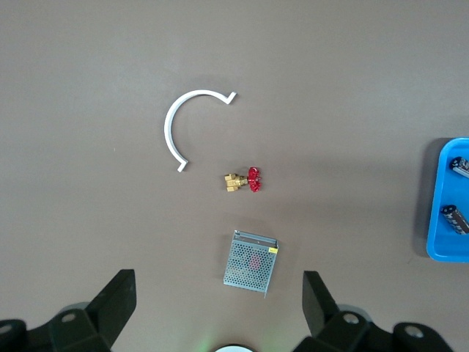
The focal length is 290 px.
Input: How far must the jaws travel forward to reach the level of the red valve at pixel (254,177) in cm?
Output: 41.7 centimeters
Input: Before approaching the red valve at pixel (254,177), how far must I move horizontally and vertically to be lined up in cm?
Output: 4.6 centimeters right / 2.8 centimeters up
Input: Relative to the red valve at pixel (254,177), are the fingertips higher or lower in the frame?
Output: lower
